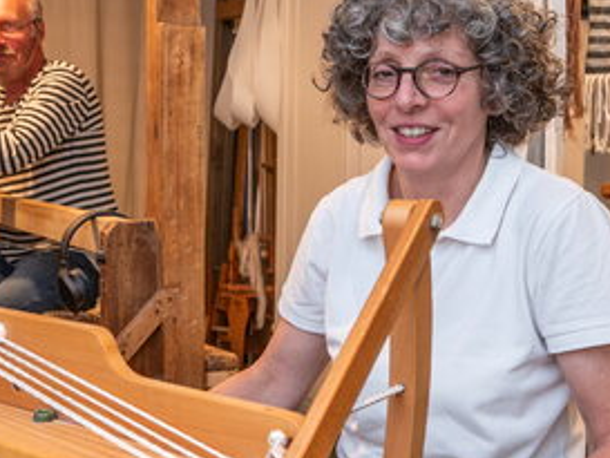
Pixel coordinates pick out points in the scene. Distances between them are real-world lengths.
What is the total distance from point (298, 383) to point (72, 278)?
0.82 m

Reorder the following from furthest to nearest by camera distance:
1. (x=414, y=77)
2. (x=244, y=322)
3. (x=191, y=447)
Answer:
(x=244, y=322) → (x=414, y=77) → (x=191, y=447)

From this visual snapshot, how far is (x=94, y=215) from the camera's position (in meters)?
2.12

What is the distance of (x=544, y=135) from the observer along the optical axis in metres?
2.66

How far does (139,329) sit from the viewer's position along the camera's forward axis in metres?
2.12

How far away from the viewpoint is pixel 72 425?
3.25ft

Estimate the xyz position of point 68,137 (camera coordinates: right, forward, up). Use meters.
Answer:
(-0.61, 2.66, 0.23)

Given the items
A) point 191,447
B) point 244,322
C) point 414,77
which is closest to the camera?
point 191,447

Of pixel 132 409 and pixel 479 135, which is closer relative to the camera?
pixel 132 409

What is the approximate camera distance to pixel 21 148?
97.1 inches

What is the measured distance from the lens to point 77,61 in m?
5.32

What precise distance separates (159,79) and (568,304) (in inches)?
47.2

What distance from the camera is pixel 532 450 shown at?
1.33 meters

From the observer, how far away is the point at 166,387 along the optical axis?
94 centimetres

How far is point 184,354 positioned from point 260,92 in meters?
3.04

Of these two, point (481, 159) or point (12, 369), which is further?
point (481, 159)

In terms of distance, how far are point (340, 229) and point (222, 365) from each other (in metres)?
1.57

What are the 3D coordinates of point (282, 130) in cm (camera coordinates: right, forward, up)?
(-11, 506, 47)

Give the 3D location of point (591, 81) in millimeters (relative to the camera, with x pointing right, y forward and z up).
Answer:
(692, 2708, 363)

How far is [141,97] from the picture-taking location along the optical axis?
5.52 meters

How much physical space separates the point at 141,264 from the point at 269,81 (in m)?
3.10

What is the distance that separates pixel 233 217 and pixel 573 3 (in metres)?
3.32
